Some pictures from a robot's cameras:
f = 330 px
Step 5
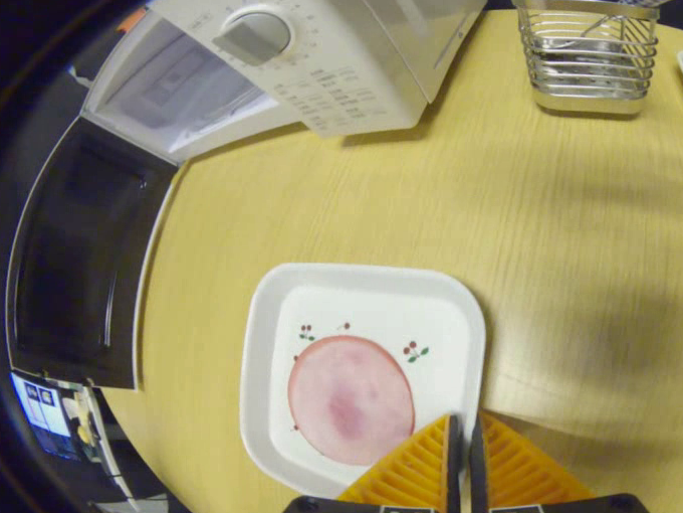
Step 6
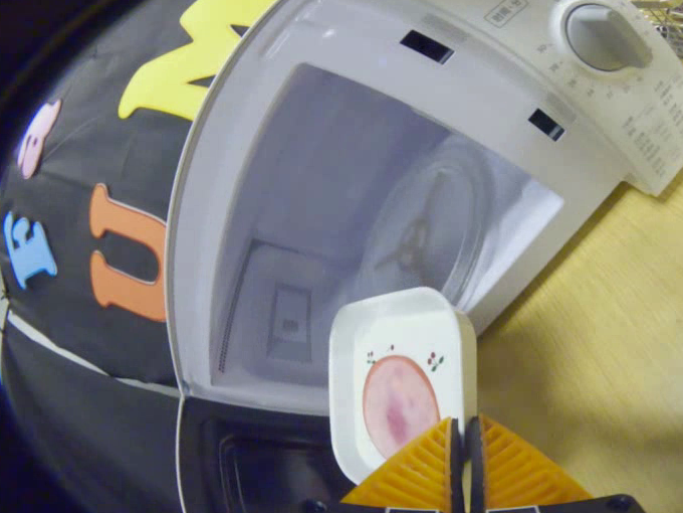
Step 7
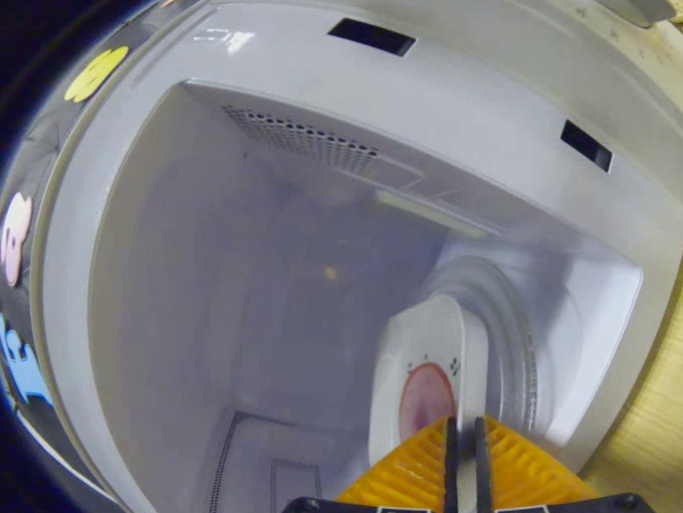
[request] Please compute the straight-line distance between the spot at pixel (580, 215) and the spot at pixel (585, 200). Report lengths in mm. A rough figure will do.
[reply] 6 mm
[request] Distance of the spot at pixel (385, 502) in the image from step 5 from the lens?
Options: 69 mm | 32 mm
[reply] 69 mm
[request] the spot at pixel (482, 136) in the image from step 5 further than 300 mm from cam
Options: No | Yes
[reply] No
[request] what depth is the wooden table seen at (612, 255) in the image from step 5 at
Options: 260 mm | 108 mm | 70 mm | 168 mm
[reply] 108 mm
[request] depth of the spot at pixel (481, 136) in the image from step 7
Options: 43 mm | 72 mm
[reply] 72 mm
